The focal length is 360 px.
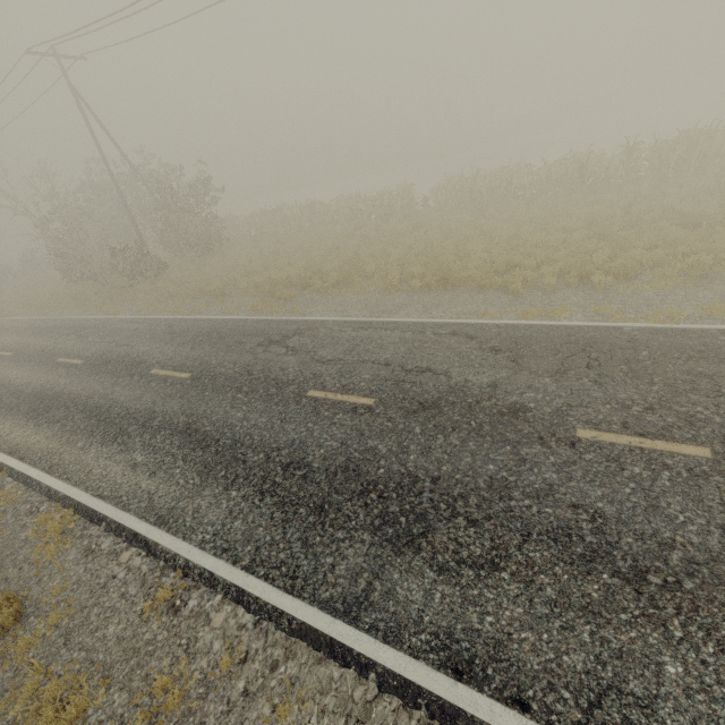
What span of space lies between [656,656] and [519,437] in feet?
9.15

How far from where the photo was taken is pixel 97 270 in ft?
75.9

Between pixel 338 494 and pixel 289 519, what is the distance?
799 millimetres

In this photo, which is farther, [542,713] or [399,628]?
[399,628]

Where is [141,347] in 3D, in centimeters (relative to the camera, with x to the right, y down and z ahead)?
(-779, -54, 1275)

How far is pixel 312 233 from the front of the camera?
23.4 m

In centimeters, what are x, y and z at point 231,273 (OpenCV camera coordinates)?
(-690, -469, 1911)

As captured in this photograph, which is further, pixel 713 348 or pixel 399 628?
pixel 713 348

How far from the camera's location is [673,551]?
3908 millimetres

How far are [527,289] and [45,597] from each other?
477 inches

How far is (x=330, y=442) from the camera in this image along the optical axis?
257 inches

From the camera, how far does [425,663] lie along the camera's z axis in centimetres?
367

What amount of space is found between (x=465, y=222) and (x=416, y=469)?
584 inches

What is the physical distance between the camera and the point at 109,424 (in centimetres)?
888

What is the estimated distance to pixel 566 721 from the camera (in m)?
3.12

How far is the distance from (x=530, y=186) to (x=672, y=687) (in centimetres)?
2019

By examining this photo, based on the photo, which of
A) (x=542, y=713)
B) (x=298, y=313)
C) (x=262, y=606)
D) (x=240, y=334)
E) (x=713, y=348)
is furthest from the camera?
(x=298, y=313)

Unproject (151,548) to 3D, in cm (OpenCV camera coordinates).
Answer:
(-332, 293, 570)

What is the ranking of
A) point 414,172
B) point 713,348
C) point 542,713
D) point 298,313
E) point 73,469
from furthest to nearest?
point 414,172
point 298,313
point 73,469
point 713,348
point 542,713

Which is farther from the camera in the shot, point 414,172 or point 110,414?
point 414,172

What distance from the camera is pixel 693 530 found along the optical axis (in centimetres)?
402
